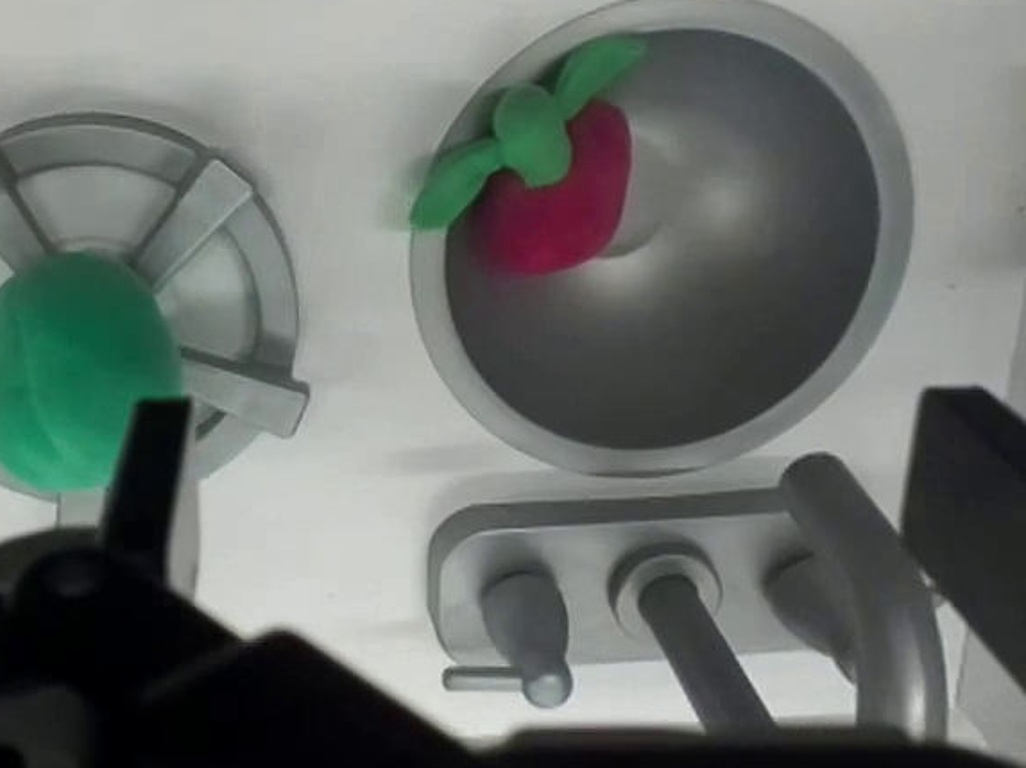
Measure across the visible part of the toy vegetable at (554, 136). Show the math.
Actual size: about 7.9 cm
Edge pixels: (489, 267), (604, 38)
Size in pixels = sqrt((604 - 489)^2 + (267 - 38)^2) = 256 px
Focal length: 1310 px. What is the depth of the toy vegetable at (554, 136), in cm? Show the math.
Depth = focal length * actual size / size in pixels = 1310 * 7.9 / 256 = 40.4 cm
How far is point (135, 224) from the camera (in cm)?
40.5
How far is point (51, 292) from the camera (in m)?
0.35
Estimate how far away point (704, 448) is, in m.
0.44
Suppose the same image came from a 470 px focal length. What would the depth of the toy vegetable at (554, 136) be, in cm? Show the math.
Depth = focal length * actual size / size in pixels = 470 * 7.9 / 256 = 14.5 cm
